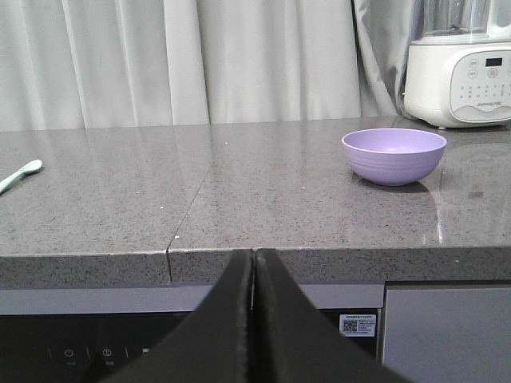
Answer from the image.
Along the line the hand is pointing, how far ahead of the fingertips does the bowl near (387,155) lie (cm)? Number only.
36.8

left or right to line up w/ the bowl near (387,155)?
right

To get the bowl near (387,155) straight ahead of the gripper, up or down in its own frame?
down

